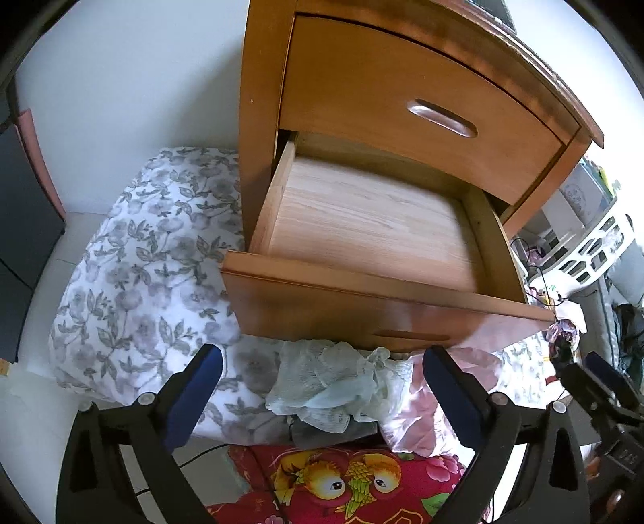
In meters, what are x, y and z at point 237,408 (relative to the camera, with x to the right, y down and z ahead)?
(-0.131, 0.207, 0.335)

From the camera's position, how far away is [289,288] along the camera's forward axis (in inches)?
6.80

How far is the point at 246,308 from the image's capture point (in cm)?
20.9

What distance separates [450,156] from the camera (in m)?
0.262

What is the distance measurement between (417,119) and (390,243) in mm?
173

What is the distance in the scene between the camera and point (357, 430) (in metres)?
0.253

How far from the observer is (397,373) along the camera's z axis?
261mm

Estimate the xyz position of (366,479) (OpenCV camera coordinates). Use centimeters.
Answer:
(5.1, 22.6, 20.3)

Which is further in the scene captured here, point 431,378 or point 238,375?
point 238,375

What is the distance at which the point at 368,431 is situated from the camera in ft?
0.839

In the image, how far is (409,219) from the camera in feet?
1.206

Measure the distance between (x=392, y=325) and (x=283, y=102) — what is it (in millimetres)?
265

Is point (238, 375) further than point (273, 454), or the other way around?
point (238, 375)

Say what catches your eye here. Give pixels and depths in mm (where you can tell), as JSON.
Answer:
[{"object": "crumpled pink garment", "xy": [419, 411], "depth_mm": 286}, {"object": "open wooden drawer", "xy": [362, 282], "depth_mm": 175}, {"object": "pale green lace garment", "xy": [330, 387]}, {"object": "red bird-print cloth", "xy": [346, 480], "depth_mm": 203}]

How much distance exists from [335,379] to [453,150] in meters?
0.308

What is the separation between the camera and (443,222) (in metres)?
0.387

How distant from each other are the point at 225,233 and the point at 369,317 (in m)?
0.395

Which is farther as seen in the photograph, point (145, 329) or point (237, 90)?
point (237, 90)
